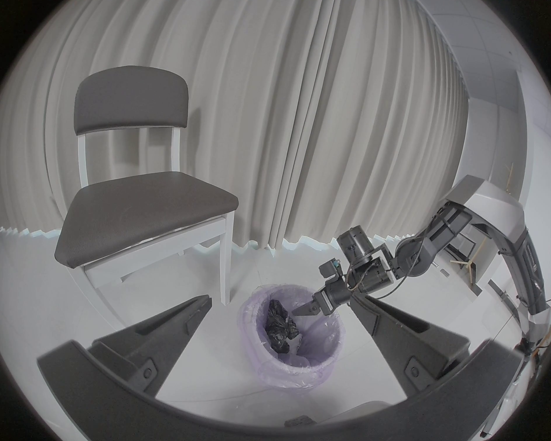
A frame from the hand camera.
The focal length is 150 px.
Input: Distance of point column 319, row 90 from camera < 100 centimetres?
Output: Yes.
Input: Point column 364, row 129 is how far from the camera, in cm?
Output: 71.6 centimetres.
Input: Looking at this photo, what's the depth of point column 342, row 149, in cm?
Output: 80.3 centimetres.
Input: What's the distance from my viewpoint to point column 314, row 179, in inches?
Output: 32.2 inches.
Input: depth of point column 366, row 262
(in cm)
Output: 24.1 centimetres.
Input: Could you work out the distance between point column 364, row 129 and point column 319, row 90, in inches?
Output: 14.4 inches.
